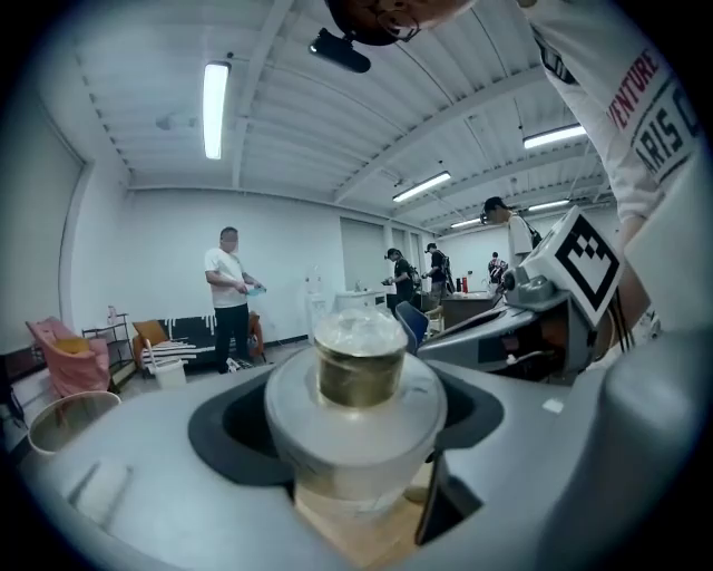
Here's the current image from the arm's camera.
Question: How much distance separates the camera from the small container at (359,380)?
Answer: approximately 0.06 m

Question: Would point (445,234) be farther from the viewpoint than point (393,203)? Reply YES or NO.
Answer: YES

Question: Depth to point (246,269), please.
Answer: approximately 2.55 m

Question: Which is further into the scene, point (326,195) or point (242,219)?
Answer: point (326,195)

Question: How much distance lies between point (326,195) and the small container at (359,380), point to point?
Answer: approximately 3.82 m

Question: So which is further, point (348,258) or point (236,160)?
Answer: point (348,258)

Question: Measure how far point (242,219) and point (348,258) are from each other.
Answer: approximately 2.34 m

